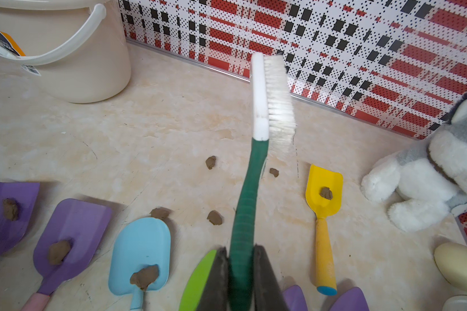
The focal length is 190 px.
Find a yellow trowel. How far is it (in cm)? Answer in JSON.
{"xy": [325, 183], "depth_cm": 37.1}
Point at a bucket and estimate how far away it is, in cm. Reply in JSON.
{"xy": [57, 30], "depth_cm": 27.0}
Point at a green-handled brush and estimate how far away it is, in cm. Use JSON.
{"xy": [274, 110], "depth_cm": 12.9}
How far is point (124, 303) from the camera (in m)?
0.23
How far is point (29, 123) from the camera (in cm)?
34.3
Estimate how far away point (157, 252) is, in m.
0.26
